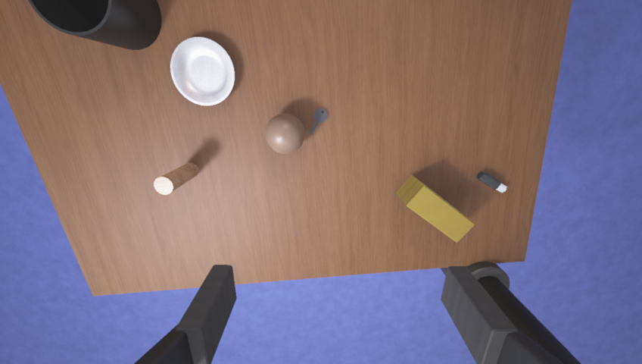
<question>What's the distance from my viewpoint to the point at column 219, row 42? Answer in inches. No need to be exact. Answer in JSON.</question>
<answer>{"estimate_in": 14}</answer>
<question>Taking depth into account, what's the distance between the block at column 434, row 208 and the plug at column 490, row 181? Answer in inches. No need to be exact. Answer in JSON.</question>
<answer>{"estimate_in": 5}</answer>
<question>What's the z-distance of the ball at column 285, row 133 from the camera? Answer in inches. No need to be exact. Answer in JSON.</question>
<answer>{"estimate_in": 14}</answer>
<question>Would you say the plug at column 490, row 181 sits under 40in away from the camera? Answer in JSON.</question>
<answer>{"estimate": true}</answer>
